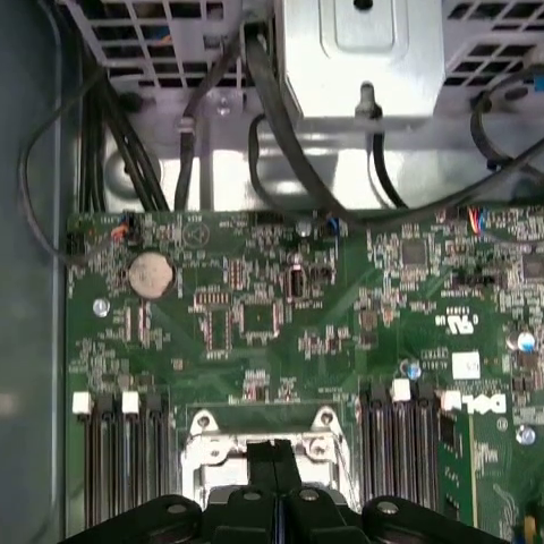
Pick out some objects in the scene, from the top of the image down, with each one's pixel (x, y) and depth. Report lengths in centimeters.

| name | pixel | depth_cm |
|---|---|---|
| black cable | [231, 52] | 18.6 |
| black cable | [379, 138] | 22.1 |
| black cable | [135, 145] | 22.0 |
| black cable | [253, 145] | 22.8 |
| black memory slot | [426, 413] | 20.0 |
| black memory slot | [404, 413] | 20.0 |
| black memory slot | [381, 423] | 20.2 |
| black memory slot | [132, 425] | 19.8 |
| black memory slot | [92, 426] | 19.9 |
| black memory slot | [107, 470] | 19.8 |
| black memory slot | [367, 491] | 20.1 |

